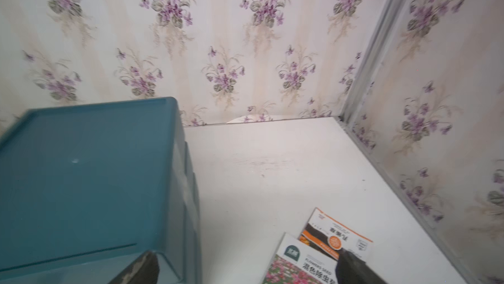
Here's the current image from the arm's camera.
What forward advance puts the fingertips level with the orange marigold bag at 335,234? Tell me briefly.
About 0.202 m.
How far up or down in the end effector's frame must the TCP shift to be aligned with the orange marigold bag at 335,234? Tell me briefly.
The gripper should go 0.207 m down.
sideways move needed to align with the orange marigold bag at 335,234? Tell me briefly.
Something like 0.183 m to the right.
